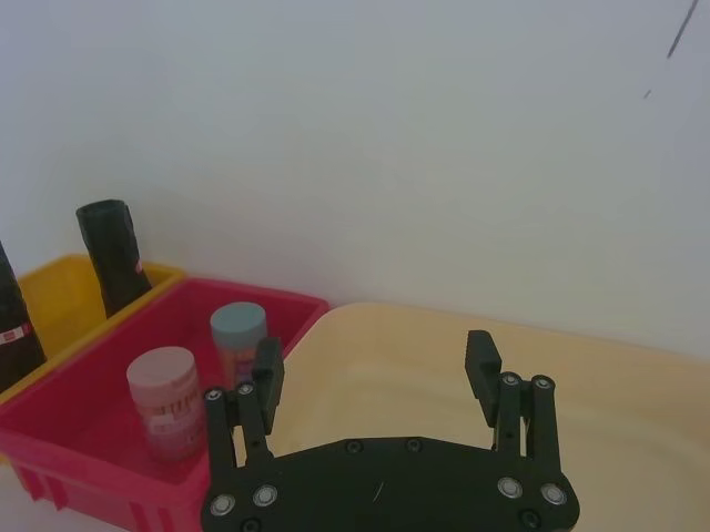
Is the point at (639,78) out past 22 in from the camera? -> no
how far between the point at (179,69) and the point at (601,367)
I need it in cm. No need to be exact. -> About 48 cm apart.
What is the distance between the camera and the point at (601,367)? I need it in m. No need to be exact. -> About 0.38 m from the camera.
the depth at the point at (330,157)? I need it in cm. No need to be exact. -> Approximately 40 cm.
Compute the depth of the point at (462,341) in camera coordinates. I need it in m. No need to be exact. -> The camera is 0.41 m from the point at (462,341).
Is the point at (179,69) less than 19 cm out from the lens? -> no
